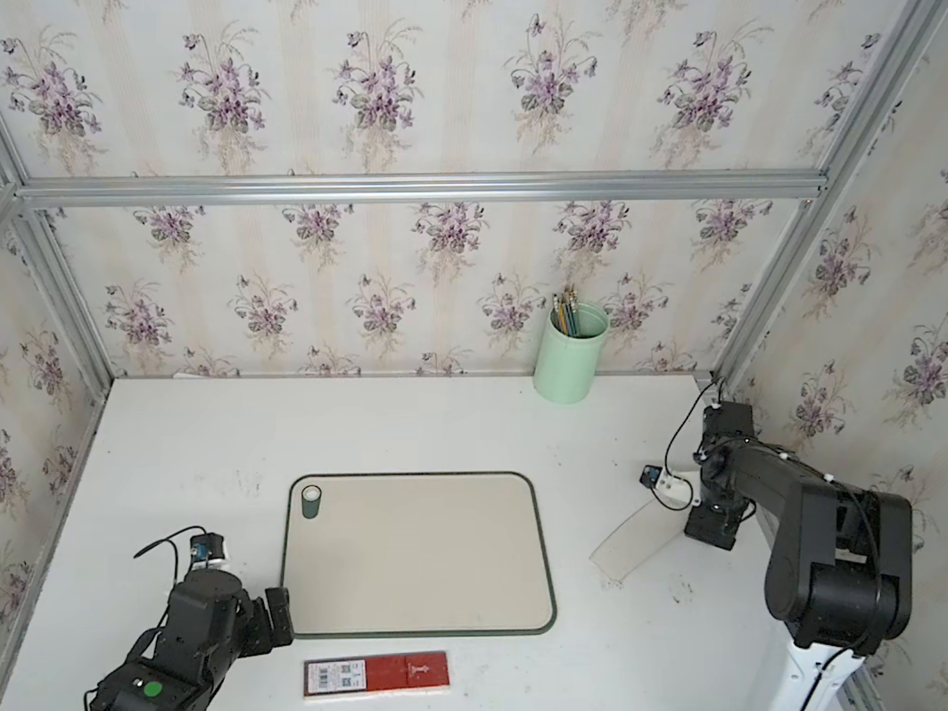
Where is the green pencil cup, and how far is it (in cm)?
(565, 369), 114.4 cm
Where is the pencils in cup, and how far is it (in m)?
(564, 314), 1.110 m
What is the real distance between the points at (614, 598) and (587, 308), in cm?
50.3
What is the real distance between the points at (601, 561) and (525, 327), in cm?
45.3
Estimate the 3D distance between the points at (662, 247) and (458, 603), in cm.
67.5
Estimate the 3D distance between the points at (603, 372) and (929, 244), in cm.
50.7
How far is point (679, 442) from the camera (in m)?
0.972
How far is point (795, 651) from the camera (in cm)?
57.0
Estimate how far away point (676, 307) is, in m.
1.167
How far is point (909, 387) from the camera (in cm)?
87.3
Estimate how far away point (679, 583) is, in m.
0.963
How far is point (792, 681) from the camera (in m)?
0.585
